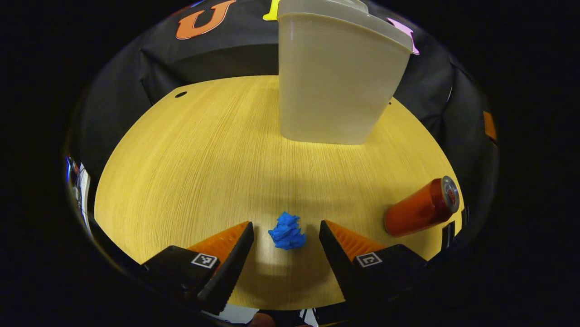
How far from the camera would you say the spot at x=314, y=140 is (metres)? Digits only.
0.227
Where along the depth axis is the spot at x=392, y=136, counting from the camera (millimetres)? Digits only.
261
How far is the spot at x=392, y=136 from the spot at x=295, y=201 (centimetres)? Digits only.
27.5
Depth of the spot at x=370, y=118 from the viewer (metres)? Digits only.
0.182
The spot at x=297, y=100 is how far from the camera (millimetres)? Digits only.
166
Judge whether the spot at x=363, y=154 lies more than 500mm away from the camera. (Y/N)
N.
